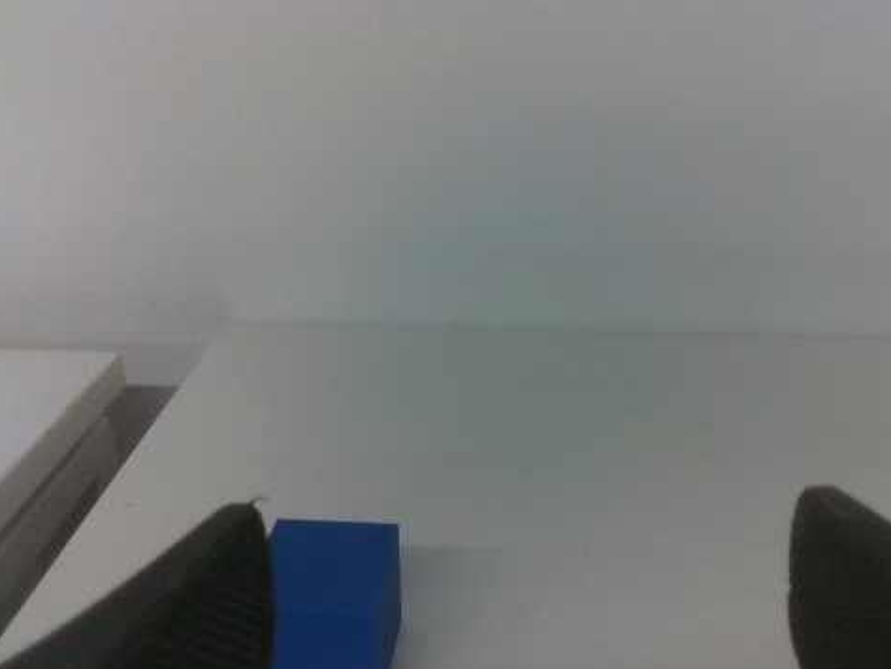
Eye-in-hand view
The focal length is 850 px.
Seen from the wrist camera, the blue cube is offset from the fingertips by 6.4 cm left.
Going by the hand-eye camera, the hand must shift toward the blue cube down.
